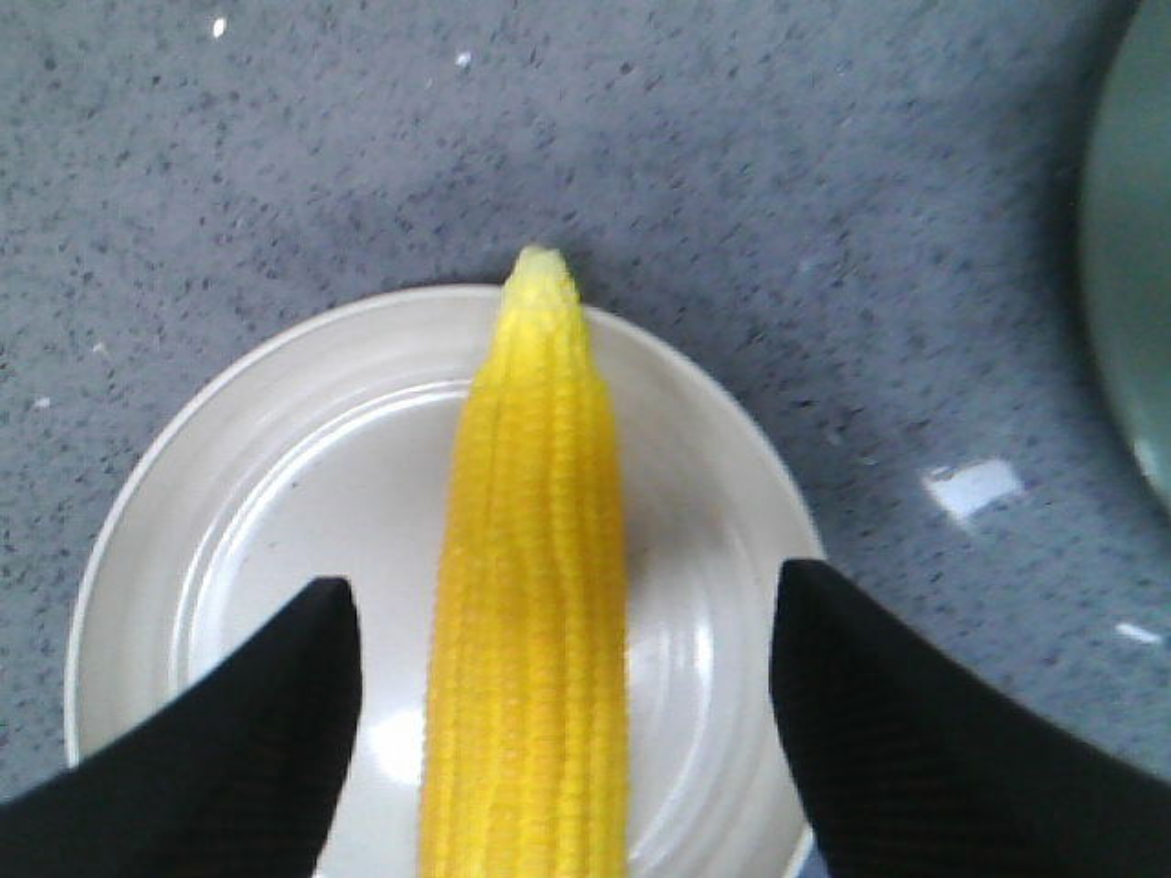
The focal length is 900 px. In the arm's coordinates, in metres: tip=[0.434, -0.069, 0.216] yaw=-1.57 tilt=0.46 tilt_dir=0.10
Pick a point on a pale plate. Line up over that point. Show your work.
Pale plate: at (302, 471)
Spot straight below the gripper: (575, 561)
Error right in the image ~ -0.077 m
Error up in the image ~ 0.020 m
Image right, in the arm's axes = (cos(yaw), sin(yaw)) = (cos(-1.57), sin(-1.57)) = (0.001, -1.000)
Image up, in the arm's axes = (-sin(yaw), cos(yaw)) = (1.000, 0.001)
Move = error right * image right + error up * image up = -0.077 * (0.001, -1.000) + 0.020 * (1.000, 0.001) = (0.020, 0.077) m
New position = tip + move = (0.434, -0.069) + (0.020, 0.077) = (0.454, 0.008) m
Length of the move = sqrt(0.020**2 + 0.077**2) = 0.080 m
Already lined up (within 0.02 m)? 0.080 >= 0.02, so no
